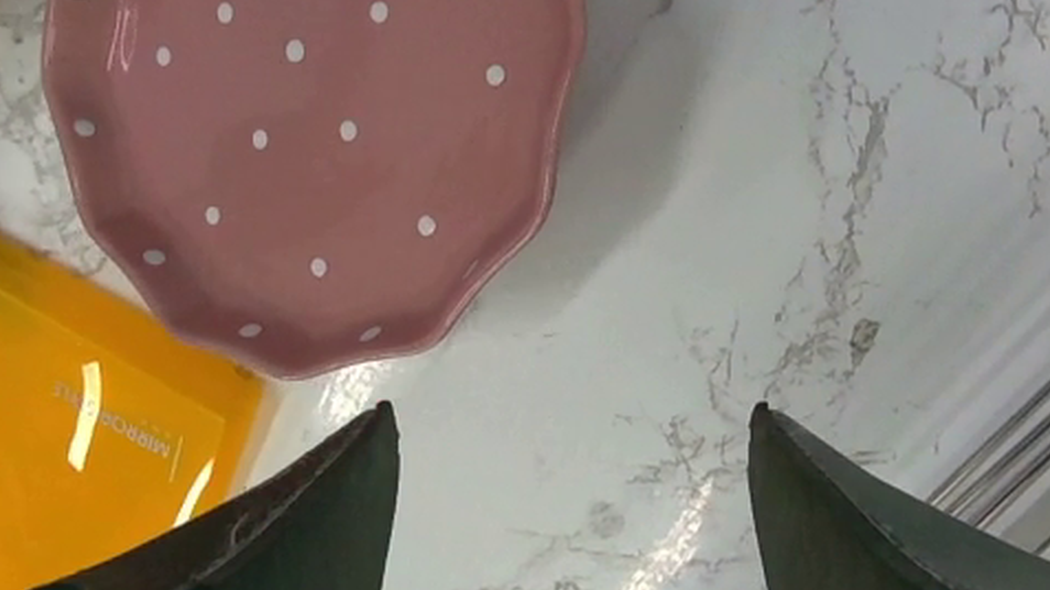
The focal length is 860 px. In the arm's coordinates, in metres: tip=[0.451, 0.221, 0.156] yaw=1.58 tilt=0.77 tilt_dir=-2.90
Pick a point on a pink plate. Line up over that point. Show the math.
Pink plate: pixel (315, 29)
Going straight down, the gripper lands at: (667, 324)
Offset right in the image ≈ -0.108 m
Offset up in the image ≈ 0.095 m
Image right, in the arm's axes = (cos(yaw), sin(yaw)) = (cos(1.58), sin(1.58)) = (-0.009, 1.000)
Image up, in the arm's axes = (-sin(yaw), cos(yaw)) = (-1.000, -0.009)
Move = offset right * image right + offset up * image up = -0.108 * (-0.009, 1.000) + 0.095 * (-1.000, -0.009) = (-0.094, -0.109) m
Target = tip + move = (0.451, 0.221) + (-0.094, -0.109) = (0.357, 0.112) m
Distance to move = sqrt((-0.094)^2 + (-0.109)^2) = 0.144 m
Lined up to begin with (within 0.02 m)? 0.144 >= 0.02, so no
